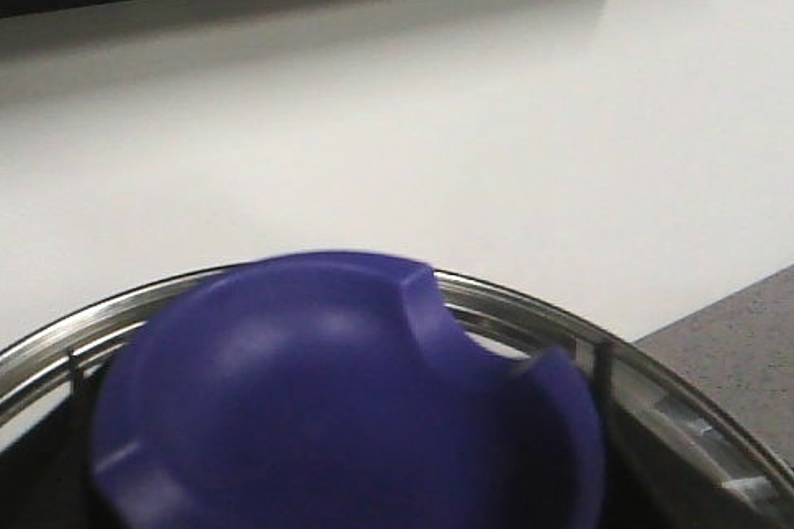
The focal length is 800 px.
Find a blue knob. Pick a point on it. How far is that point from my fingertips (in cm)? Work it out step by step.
Where the fingertips would meet: at (343, 413), depth ≈ 11.6 cm
Blue knob: at (315, 446), depth ≈ 10.7 cm
Forward = object depth − fingertip depth = 10.7 − 11.6 = -0.9 cm
Right of the fingertips ≈ -0.4 cm
Down from the fingertips ≈ 0.2 cm
Straight-line distance = √(forward² + right² + down²) = √((-0.9)² + (-0.4)² + 0.2²) = 1.0 cm
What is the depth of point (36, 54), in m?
0.309
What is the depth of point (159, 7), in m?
0.328
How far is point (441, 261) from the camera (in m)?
0.455
